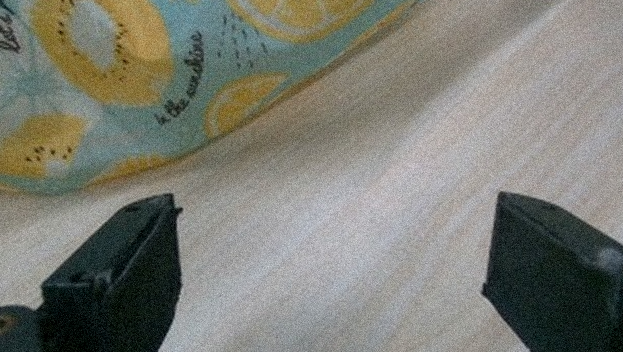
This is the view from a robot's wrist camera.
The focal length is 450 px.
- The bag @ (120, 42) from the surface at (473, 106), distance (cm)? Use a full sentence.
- The distance of the bag @ (120, 42) from the surface at (473, 106) is about 13 cm.
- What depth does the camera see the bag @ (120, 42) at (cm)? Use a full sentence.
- Seen from the camera, the bag @ (120, 42) lies at a depth of 13 cm.
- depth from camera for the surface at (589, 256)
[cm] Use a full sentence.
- Measured from the camera, the surface at (589, 256) is 7 cm away.
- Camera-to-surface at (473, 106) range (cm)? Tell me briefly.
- The surface at (473, 106) sits 18 cm from the camera.
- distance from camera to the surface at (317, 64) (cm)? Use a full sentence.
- From the lens, the surface at (317, 64) is about 15 cm away.
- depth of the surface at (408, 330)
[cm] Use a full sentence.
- The picture puts the surface at (408, 330) at a depth of 13 cm.
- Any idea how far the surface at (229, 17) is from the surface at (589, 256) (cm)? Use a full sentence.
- The vector from the surface at (229, 17) to the surface at (589, 256) has a length of 11 cm.
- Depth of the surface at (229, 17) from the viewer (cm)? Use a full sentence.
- Along the camera's viewing axis, the surface at (229, 17) is 13 cm out.
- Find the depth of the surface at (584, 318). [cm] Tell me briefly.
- The surface at (584, 318) is at a depth of 7 cm.
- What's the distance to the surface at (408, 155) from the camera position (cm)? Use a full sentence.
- From where the picture was taken, the surface at (408, 155) is about 17 cm away.
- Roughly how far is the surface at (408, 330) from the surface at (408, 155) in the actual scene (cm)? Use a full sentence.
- The distance from the surface at (408, 330) to the surface at (408, 155) is 7 cm.
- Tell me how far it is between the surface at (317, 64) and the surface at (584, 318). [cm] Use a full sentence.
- A straight line from the surface at (317, 64) to the surface at (584, 318) would be 11 cm long.
